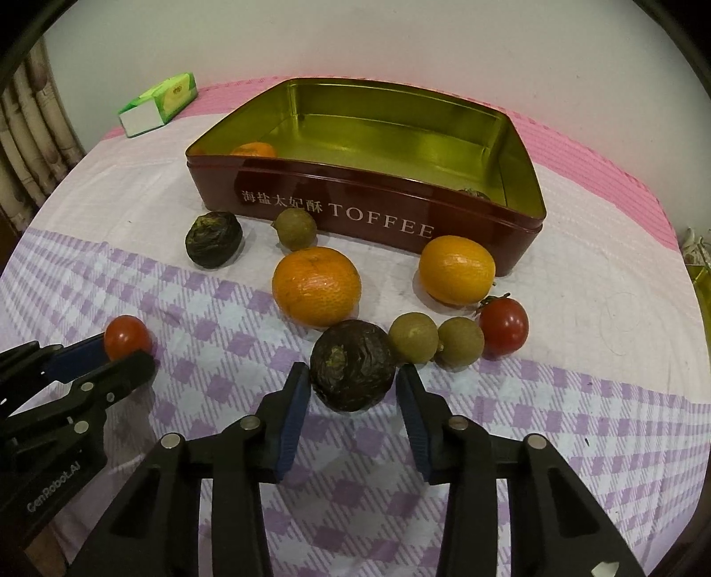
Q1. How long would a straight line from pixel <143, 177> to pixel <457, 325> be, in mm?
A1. 335mm

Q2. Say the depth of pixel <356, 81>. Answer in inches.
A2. 8.3in

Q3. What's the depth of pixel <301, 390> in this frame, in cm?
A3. 10.4cm

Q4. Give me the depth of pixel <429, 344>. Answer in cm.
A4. 11.3cm

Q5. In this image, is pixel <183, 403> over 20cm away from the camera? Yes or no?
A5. no

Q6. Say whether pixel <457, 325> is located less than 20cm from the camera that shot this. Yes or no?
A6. yes

